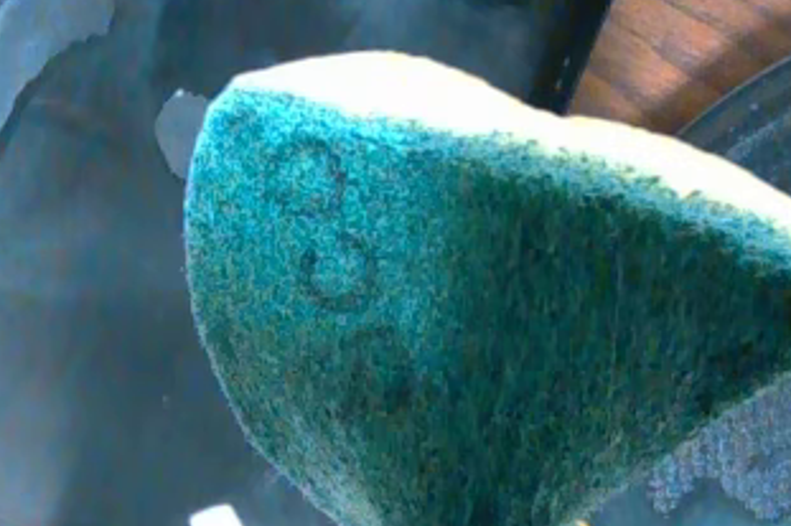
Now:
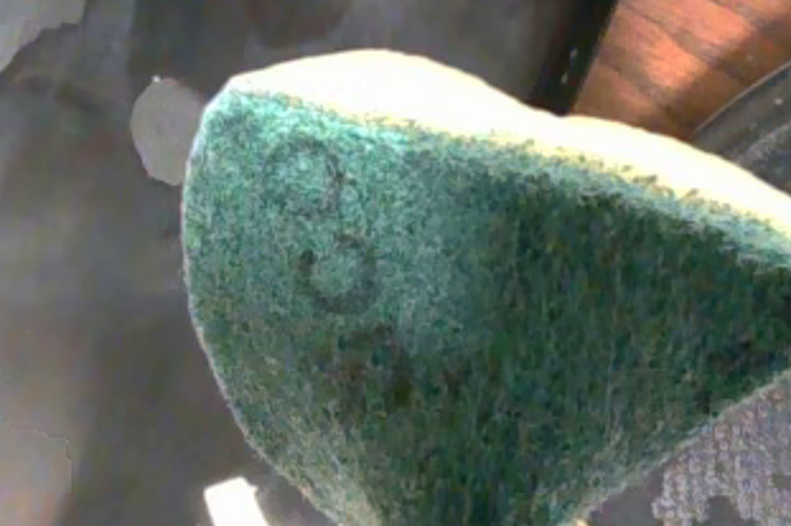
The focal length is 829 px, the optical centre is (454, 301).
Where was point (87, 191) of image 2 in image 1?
[111, 192]
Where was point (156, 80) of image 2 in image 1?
[180, 88]
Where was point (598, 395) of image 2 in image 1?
moved
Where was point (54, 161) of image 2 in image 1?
[80, 163]
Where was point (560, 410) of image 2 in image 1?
moved
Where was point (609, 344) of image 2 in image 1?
moved
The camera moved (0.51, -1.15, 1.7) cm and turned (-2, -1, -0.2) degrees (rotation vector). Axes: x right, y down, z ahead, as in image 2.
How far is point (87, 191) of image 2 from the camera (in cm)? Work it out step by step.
In image 1: (111, 192)
Lens distortion: small
With the camera's turn undone = (111, 192) rotated by (2, 1, 0.2) degrees = (127, 162)
Parallax in x = 127 - 87 = 40 px
Pixels from centre = 127 - 454 = -327 px
Depth = (focal length * move right - pixels from centre * move ahead) / parallax = (829 * 0.51 - (-327) * 1.7) / 40 = (422.79 - (-555.9)) / 40 = 978.69 / 40 = 24.5 cm
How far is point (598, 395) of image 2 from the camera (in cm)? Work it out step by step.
In image 1: it moved, so can't triangulate
Depth by eye ~ 7.6 cm
